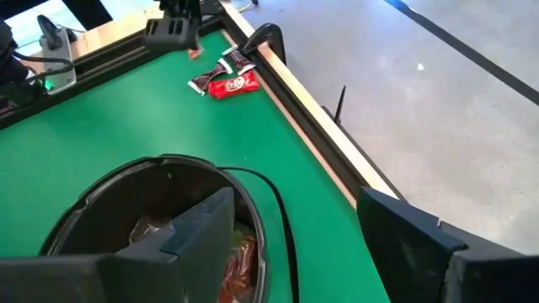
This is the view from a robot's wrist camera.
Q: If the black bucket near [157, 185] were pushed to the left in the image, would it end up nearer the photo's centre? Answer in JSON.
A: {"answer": "no"}
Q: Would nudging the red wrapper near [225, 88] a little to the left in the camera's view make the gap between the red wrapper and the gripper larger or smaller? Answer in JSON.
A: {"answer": "larger"}
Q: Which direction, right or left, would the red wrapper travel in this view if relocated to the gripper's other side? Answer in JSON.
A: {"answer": "right"}
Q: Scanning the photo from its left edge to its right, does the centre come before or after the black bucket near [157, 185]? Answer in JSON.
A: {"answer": "after"}
